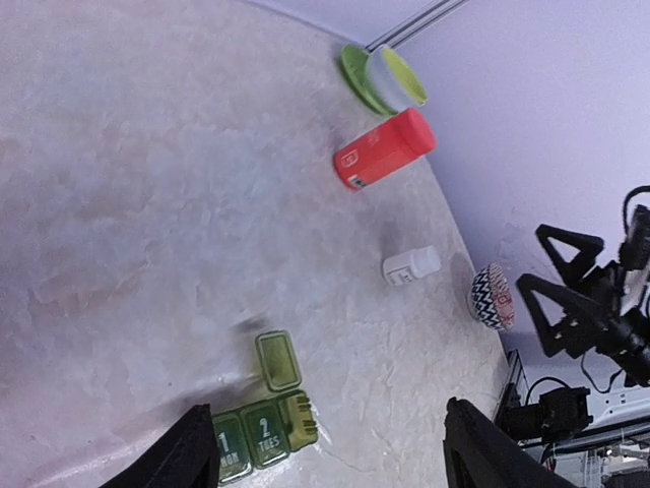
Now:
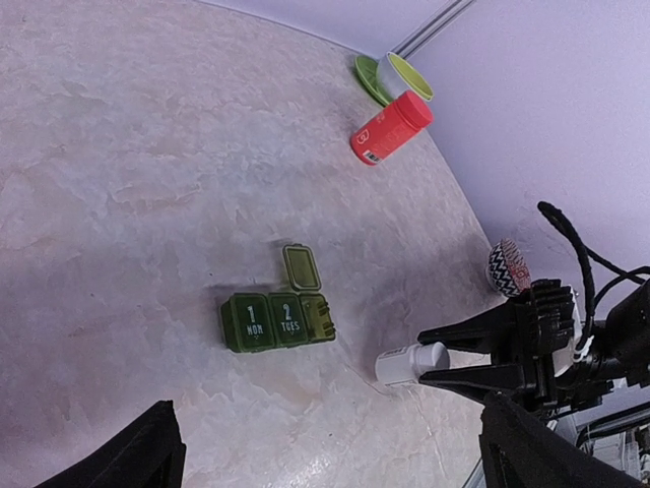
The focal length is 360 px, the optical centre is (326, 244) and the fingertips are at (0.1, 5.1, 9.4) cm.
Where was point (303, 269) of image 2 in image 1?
[280, 363]
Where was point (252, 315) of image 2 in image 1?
[225, 443]
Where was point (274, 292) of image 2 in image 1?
[248, 402]
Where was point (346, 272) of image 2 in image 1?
[327, 342]
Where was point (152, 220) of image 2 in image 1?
[90, 321]
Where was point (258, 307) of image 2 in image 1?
[231, 431]
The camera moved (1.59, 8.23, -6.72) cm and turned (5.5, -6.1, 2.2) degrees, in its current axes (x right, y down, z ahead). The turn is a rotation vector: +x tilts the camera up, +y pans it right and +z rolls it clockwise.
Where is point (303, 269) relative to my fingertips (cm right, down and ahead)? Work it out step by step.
In image 1: (280, 363)
Lens distortion: small
With the camera's turn undone = (280, 363) rotated by (-5.5, 6.1, -2.2) degrees = (323, 403)
Disparity in y = 403 - 269 = 134 px
Pixels from centre = 403 - 244 = 159 px
Depth = (focal length * move down - pixels from centre * move ahead) / disparity = (360 * 8.23 - 159 * (-6.72)) / 134 = (2962.8 - (-1068.48)) / 134 = 4031.28 / 134 = 30.1 cm
Right of the camera = (x - centre x) * depth / focal length = (303 - 326) * 30.1 / 360 = -1.9 cm
Down from the camera = (y - centre y) * depth / focal length = (269 - 244) * 30.1 / 360 = 2.1 cm
From the fingertips = (right, down, depth) - fingertips = (-1.9, 2.1, 30.1) - (0.1, 5.1, 9.4) = (-2.0, -3.0, 20.7) cm
Would the fingertips close on that exact spot? no
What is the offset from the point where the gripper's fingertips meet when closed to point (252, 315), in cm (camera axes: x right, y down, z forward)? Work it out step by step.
In image 1: (225, 443)
Lens distortion: too large to triangulate
Depth ~ 23.6 cm
Right of the camera ~ -5.0 cm
Down from the camera ~ 4.8 cm
From the fingertips = (right, down, depth) - fingertips = (-5.0, 4.8, 23.6) - (0.1, 5.1, 9.4) = (-5.1, -0.3, 14.2) cm
Would the fingertips close on that exact spot? no
